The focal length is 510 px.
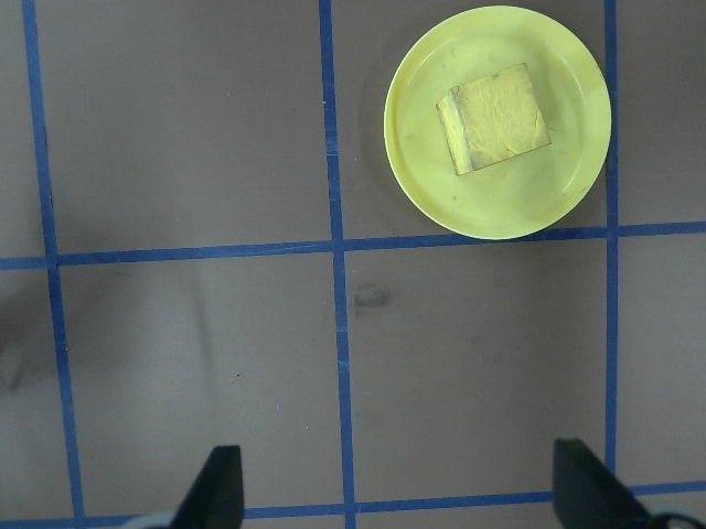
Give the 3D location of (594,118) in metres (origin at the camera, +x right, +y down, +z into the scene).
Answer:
(0.196, -0.121, 0.422)

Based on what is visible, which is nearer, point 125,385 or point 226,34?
point 226,34

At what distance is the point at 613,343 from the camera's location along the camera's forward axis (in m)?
0.453

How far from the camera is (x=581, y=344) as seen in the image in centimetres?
45.2

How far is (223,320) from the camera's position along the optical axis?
44.3 cm

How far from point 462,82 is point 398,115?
0.197 ft

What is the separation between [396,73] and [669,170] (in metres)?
0.249

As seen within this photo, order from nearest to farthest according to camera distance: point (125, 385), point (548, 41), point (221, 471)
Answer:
1. point (221, 471)
2. point (548, 41)
3. point (125, 385)

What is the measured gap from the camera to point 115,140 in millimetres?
425

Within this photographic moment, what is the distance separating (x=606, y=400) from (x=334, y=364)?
0.246m

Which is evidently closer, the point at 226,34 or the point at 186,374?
the point at 226,34

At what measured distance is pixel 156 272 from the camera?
437 millimetres

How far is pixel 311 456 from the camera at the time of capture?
0.458m

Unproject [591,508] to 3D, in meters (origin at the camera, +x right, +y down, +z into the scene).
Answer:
(0.056, 0.058, 0.121)

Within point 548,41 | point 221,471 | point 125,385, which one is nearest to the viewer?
point 221,471

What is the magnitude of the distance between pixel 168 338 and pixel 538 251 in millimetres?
331

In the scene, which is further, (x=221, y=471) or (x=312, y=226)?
(x=312, y=226)

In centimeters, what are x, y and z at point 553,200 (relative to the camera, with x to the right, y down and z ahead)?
(16.5, -5.4, 43.1)

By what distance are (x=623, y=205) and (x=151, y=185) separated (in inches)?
15.90

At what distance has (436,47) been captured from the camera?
41.6 cm

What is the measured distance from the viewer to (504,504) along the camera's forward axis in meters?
0.467

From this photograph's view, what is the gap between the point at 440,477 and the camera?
1.518ft

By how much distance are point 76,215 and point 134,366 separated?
0.138 meters
